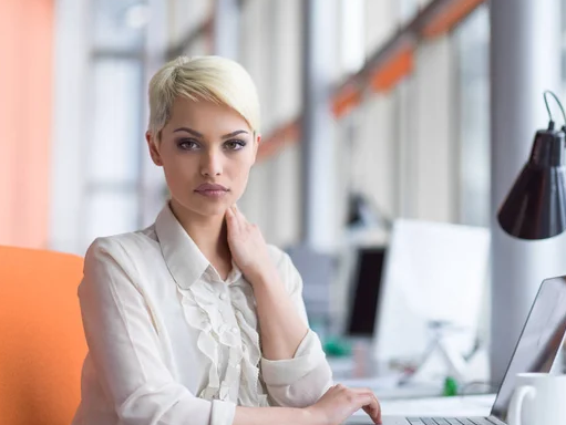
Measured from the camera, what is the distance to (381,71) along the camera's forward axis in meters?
5.31

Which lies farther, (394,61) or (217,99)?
(394,61)

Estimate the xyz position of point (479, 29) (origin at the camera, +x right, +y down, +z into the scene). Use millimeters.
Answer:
(915, -855, 4144)

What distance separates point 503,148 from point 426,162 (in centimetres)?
237

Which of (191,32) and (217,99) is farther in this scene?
(191,32)

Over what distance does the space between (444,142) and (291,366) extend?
3.05 meters

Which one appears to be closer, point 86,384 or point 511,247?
point 86,384

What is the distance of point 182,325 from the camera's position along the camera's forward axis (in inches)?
59.0

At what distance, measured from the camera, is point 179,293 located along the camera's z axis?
152cm

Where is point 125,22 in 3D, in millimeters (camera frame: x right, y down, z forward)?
(-2095, -2530, 11840)

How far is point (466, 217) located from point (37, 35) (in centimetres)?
524

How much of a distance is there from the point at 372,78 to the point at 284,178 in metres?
3.10

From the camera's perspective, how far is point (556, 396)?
124 centimetres

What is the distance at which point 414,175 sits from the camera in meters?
4.78

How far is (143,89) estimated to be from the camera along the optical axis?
1153 cm

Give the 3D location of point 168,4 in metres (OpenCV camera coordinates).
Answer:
(-1.52, -2.76, 11.83)

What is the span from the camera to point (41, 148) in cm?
863

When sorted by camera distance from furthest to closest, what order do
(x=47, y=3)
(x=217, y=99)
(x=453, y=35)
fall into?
(x=47, y=3)
(x=453, y=35)
(x=217, y=99)

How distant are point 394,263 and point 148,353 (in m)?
1.44

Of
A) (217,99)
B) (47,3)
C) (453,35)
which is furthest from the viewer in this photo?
(47,3)

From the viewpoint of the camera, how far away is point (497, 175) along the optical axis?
2312 mm

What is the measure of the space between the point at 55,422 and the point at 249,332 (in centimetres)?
43

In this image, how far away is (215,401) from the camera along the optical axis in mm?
1356
